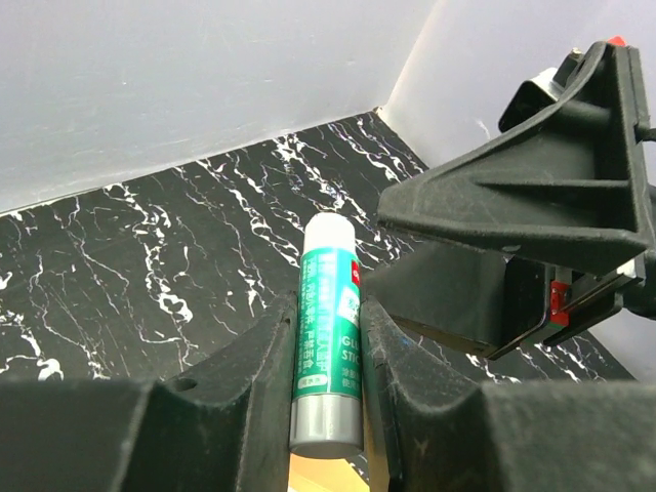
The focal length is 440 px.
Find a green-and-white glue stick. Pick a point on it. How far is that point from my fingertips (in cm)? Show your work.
Where the fingertips would meet: pixel (328, 303), depth ≈ 14.9 cm
Green-and-white glue stick: pixel (329, 298), depth ≈ 12.9 cm
Forward = object depth - fingertip depth = 12.9 - 14.9 = -2.0 cm
Right of the fingertips ≈ 0.1 cm
Down from the fingertips ≈ -0.4 cm
Straight-line distance = √(forward² + right² + down²) = √((-2.0)² + 0.1² + (-0.4)²) = 2.0 cm
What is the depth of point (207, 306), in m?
0.493
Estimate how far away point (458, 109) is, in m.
0.797
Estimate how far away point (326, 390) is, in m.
0.112
